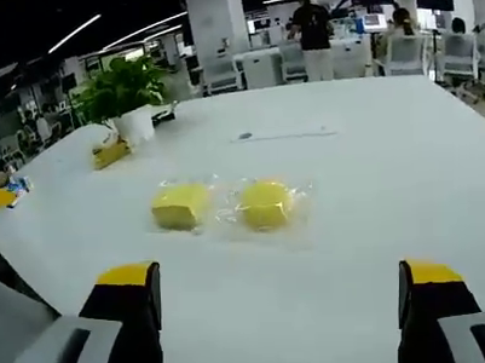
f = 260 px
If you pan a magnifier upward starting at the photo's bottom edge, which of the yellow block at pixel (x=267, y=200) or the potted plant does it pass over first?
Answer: the yellow block
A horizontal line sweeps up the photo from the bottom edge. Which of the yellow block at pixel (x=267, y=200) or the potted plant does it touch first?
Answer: the yellow block
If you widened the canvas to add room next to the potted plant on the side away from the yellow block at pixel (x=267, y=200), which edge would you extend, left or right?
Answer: left
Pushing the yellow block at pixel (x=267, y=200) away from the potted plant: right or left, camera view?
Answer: right
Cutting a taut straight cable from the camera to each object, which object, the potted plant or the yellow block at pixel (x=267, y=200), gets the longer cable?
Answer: the potted plant
